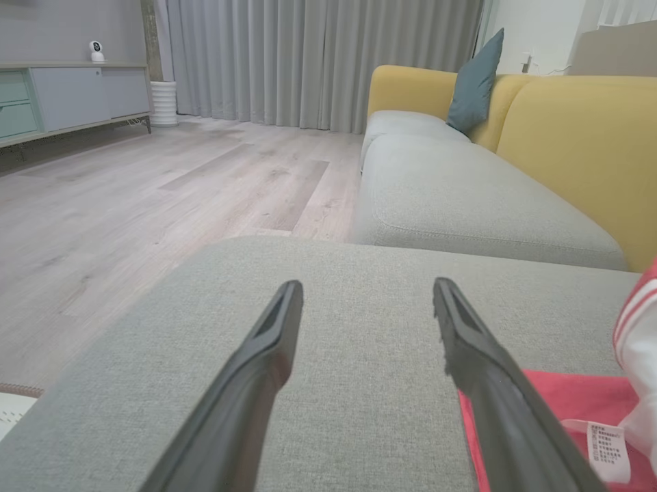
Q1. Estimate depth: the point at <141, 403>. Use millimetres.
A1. Close to 248 mm.

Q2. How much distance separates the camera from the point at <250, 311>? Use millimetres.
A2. Looks like 334 mm.

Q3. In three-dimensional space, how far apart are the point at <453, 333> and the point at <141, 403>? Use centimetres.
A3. Looks like 25.3 cm.

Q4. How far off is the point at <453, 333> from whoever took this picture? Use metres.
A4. 0.080 m or so.

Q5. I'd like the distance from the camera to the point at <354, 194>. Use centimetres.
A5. The point at <354, 194> sits about 183.4 cm away.

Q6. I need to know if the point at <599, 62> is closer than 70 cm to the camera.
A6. no

